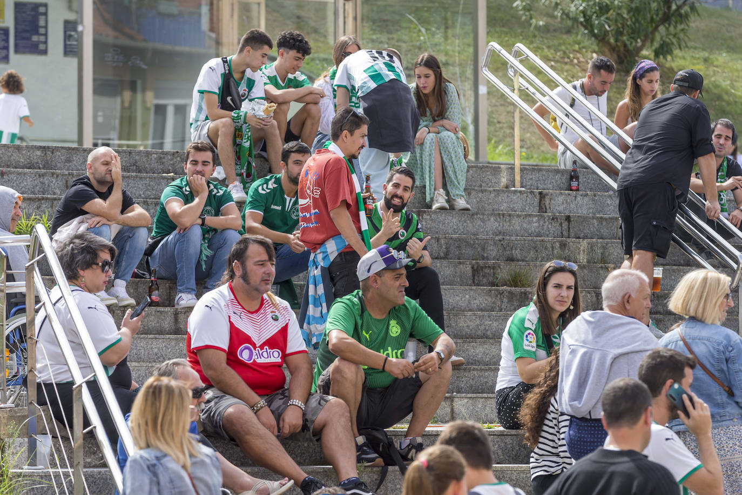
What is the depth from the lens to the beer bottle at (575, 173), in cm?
1765.6
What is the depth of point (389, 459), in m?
9.77
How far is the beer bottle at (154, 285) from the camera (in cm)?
1283.6
